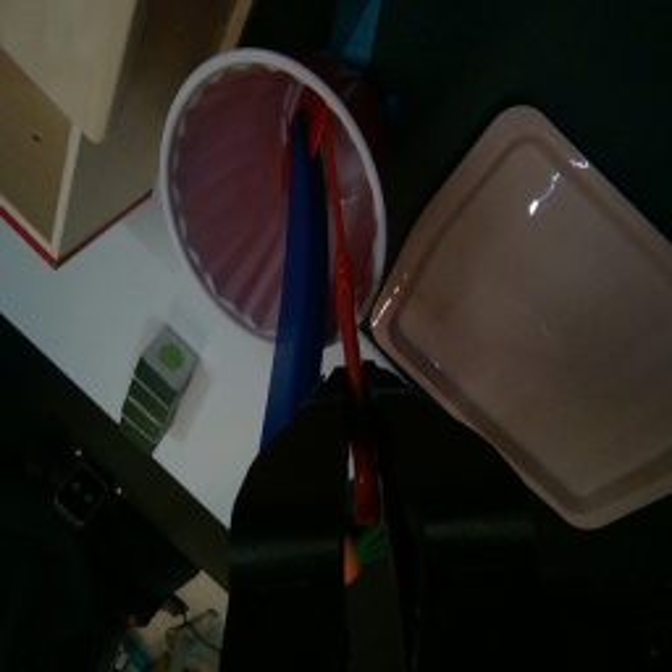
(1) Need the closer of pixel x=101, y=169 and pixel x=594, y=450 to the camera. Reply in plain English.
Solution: Pixel x=101, y=169 is closer to the camera.
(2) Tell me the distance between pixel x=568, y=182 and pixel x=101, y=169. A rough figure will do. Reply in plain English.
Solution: Estimated: 26 cm.
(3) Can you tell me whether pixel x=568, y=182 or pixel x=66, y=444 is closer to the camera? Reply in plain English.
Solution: Pixel x=568, y=182 is the nearer one.
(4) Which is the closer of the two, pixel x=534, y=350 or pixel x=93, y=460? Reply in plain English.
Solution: Going with pixel x=534, y=350.
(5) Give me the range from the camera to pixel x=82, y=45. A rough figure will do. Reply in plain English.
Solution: It's about 16 cm away.
